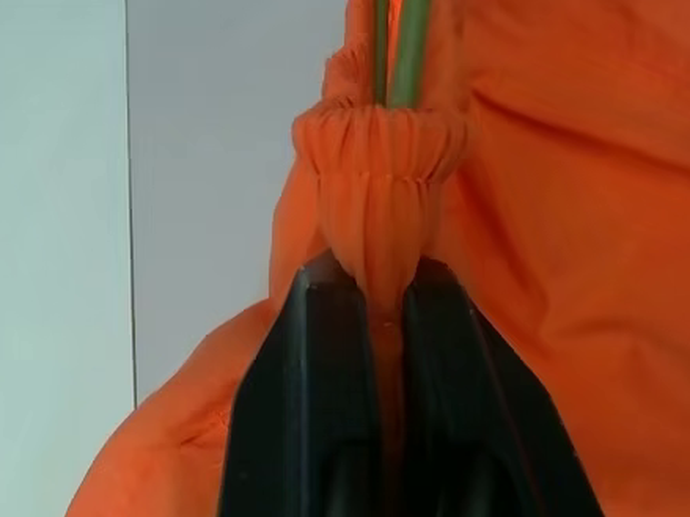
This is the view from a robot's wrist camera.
Prompt: distance between the surface at [439, 283] and the surface at [5, 349]? No need to be exact.
Response: 0.34 m

Prompt: For the log: distance between the surface at [132, 255] and the surface at [667, 297]? No need to be exact.
Response: 0.26 m

Prompt: Camera-to-surface at [5, 349] range? No need to be exact.
Response: 0.34 m

Prompt: Range to the surface at [439, 283]? No need to be exact.
Response: 0.08 m

Prompt: Is the surface at [667, 297] nearer the camera than the surface at [132, 255] is?
Response: yes

Prompt: Say the depth of the surface at [57, 283]. No need to be exact.
Response: 0.35 m

Prompt: Tell me the distance from the viewpoint to the surface at [8, 239]. No need to be exact.
Response: 0.37 m

